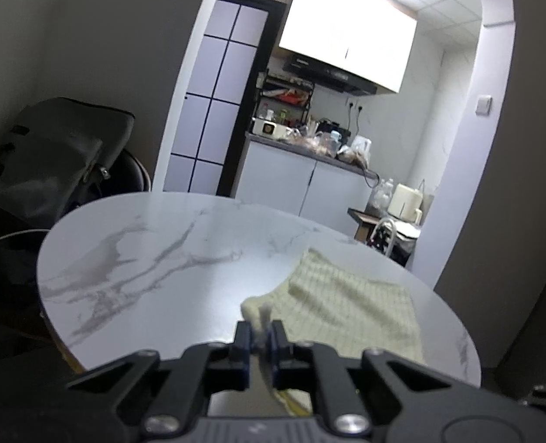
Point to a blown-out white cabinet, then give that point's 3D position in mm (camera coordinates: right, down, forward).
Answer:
(347, 39), at (571, -1379, 2102)

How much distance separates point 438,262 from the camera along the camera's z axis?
1.253 m

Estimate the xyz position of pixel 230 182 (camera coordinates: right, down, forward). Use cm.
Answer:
(-36.8, -34.1, 277.2)

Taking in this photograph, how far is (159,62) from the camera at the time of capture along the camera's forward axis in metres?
0.844

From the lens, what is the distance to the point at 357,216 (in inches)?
71.49

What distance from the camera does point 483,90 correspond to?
1130 mm

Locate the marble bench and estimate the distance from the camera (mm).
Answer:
[155,259], 324 mm

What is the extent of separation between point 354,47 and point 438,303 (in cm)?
223.7

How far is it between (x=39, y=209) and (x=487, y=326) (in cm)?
195.5

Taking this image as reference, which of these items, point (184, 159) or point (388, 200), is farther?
point (184, 159)

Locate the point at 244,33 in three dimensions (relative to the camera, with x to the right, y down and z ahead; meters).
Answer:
(-0.218, -1.612, 2.395)

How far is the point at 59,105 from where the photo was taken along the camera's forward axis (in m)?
0.723

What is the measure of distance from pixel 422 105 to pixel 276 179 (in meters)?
1.700

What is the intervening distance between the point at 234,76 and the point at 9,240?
2357 mm

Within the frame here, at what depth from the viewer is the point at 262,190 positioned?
2286 millimetres

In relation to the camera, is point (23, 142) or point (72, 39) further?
point (72, 39)

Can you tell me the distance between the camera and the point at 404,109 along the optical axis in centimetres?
271.0

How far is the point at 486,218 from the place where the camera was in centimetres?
116.0

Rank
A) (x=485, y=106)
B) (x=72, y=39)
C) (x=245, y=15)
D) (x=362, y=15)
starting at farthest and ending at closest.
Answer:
(x=245, y=15), (x=362, y=15), (x=485, y=106), (x=72, y=39)
